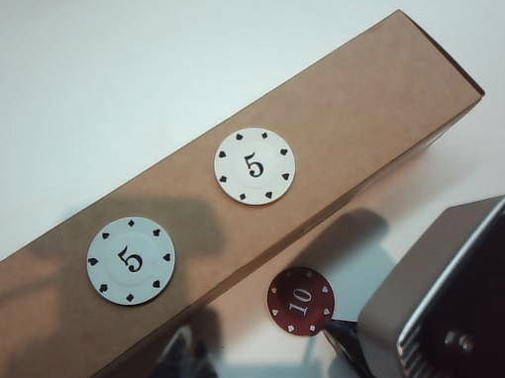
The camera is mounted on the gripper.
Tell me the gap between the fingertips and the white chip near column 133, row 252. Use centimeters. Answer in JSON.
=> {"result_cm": 11.0}
